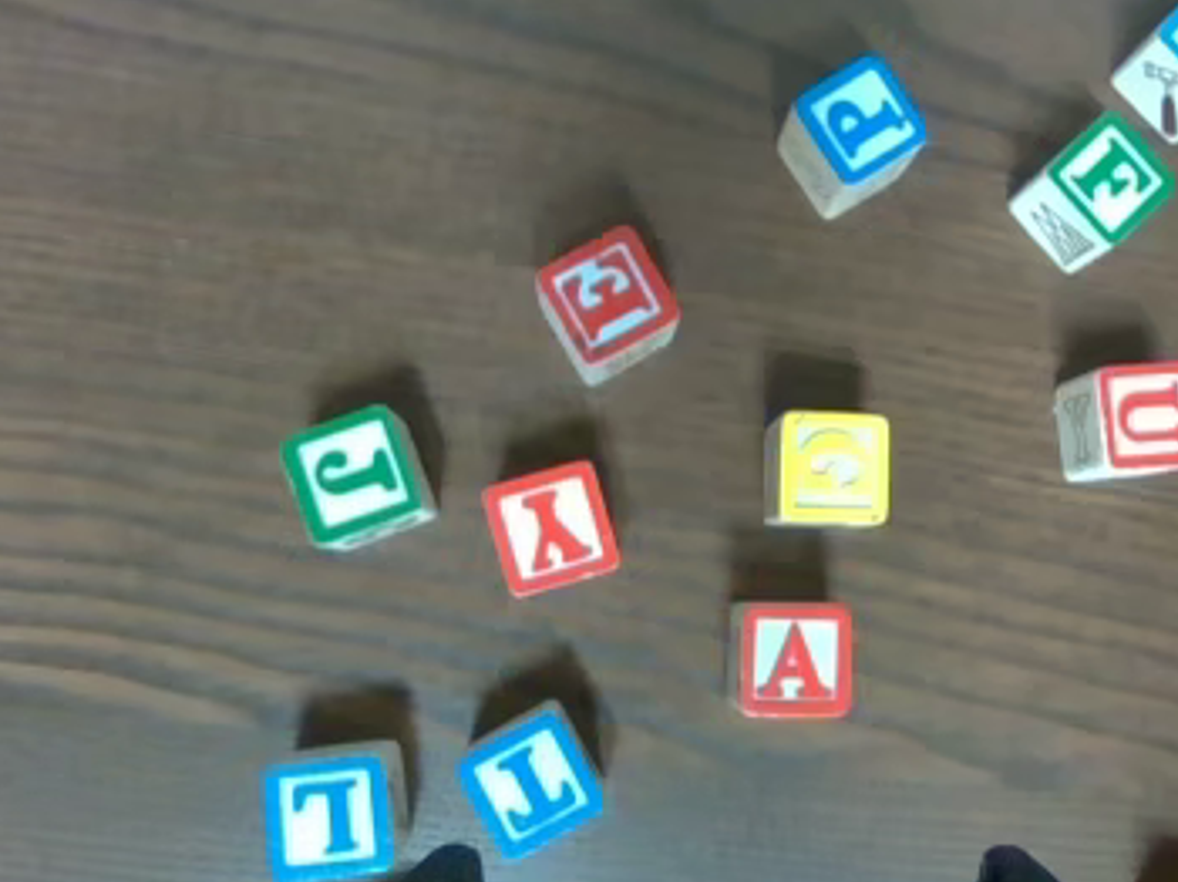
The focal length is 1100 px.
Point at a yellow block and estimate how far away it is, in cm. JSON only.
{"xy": [826, 442], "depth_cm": 30.1}
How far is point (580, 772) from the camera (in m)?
0.289
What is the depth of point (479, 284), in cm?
32.3
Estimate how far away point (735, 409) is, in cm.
33.0
